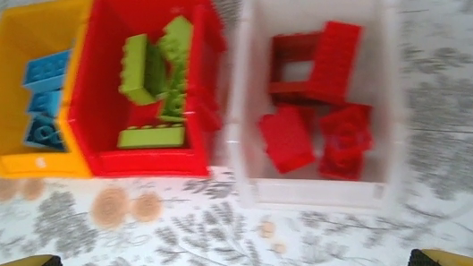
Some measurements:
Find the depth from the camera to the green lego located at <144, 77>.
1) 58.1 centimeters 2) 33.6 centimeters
2
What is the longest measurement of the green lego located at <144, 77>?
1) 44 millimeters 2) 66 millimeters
2
